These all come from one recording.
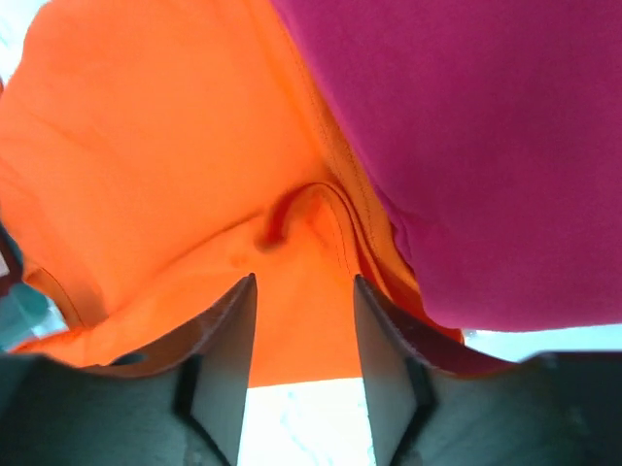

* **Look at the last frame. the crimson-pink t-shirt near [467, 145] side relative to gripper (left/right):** Right
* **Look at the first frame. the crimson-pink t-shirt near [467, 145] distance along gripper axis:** 0.6 in
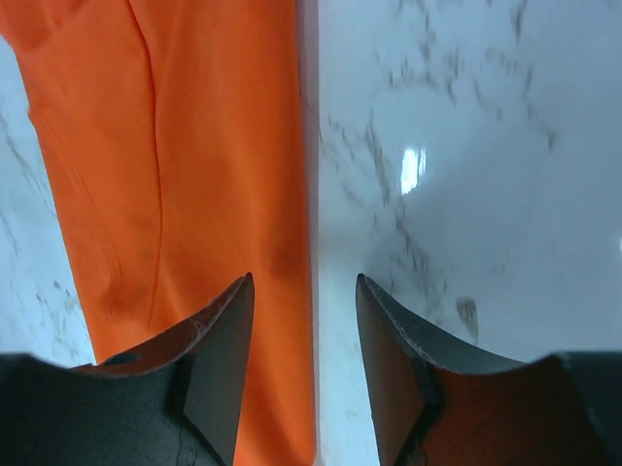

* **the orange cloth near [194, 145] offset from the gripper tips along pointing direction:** 2.4 in
